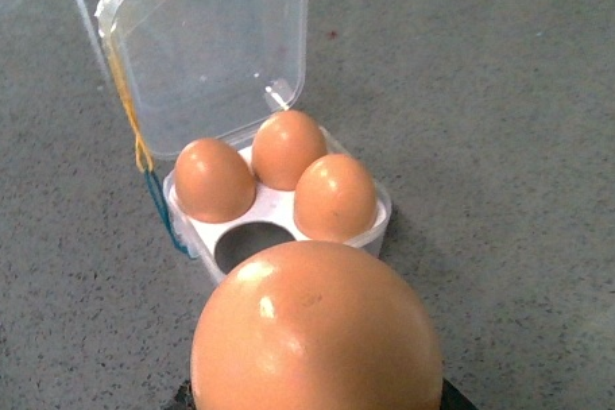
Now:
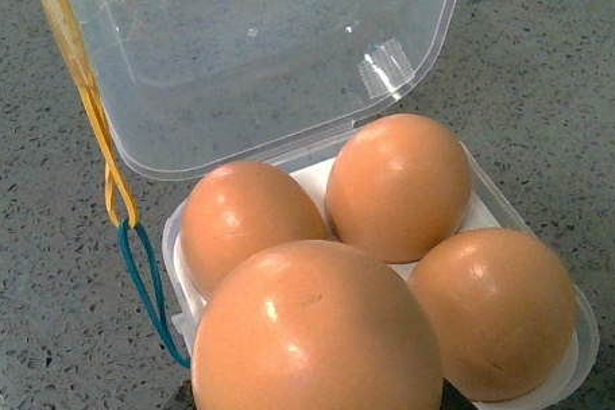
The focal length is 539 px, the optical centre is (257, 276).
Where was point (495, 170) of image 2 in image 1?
[355, 151]
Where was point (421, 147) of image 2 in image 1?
[294, 125]
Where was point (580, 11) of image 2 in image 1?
[405, 62]
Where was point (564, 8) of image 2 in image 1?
[395, 61]
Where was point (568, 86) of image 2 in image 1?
[397, 104]
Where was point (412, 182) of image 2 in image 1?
[291, 142]
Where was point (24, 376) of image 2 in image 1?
[82, 285]
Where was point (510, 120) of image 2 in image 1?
[363, 125]
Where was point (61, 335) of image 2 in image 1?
[101, 262]
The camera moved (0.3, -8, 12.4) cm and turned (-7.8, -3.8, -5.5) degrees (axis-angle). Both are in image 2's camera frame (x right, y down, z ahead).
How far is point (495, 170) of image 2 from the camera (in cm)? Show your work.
In image 1: (355, 151)
Lens distortion: small
Corrected for the turn = (355, 151) rotated by (7.8, 3.8, 5.5) degrees = (413, 81)
Disparity in y = 81 - 170 = -89 px
Pixels from centre = 81 - 276 = -195 px
Depth = (focal length * move down - pixels from centre * move ahead) / disparity = (539 * (-8) - (-195) * 12.4) / (-89) = (-4312 - (-2418)) / (-89) = -1894 / (-89) = 21.3 cm
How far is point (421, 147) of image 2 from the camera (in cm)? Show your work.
In image 1: (294, 125)
Lens distortion: small
Corrected for the turn = (294, 125) rotated by (7.8, 3.8, 5.5) degrees = (352, 47)
Disparity in y = 47 - 147 = -100 px
Pixels from centre = 47 - 276 = -229 px
Depth = (focal length * move down - pixels from centre * move ahead) / disparity = (539 * (-8) - (-229) * 12.4) / (-100) = (-4312 - (-2839.6)) / (-100) = -1472.4 / (-100) = 14.7 cm
